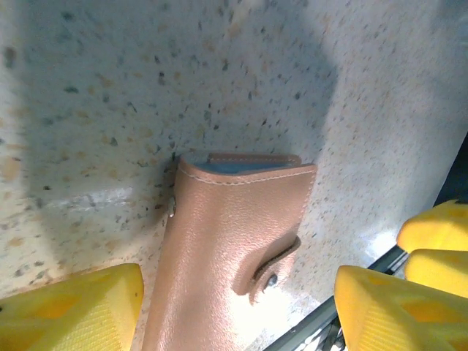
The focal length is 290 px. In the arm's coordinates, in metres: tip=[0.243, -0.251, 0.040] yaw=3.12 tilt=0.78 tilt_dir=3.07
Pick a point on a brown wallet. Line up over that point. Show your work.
Brown wallet: at (231, 243)
Where the gripper would land: (218, 264)
Error right in the picture ≈ 0.006 m
Error up in the picture ≈ 0.006 m
Picture right, in the arm's axes = (cos(yaw), sin(yaw)) = (cos(3.12), sin(3.12)) = (-1.000, 0.022)
Picture up, in the arm's axes = (-sin(yaw), cos(yaw)) = (-0.022, -1.000)
Move = error right × picture right + error up × picture up = 0.006 × (-1.000, 0.022) + 0.006 × (-0.022, -1.000) = (-0.006, -0.006) m
Goal = tip + move = (0.243, -0.251) + (-0.006, -0.006) = (0.237, -0.257) m
Length of the move = √((-0.006)² + (-0.006)²) = 0.008 m
Lined up to begin with (within 0.02 m)? 0.008 < 0.02, so yes
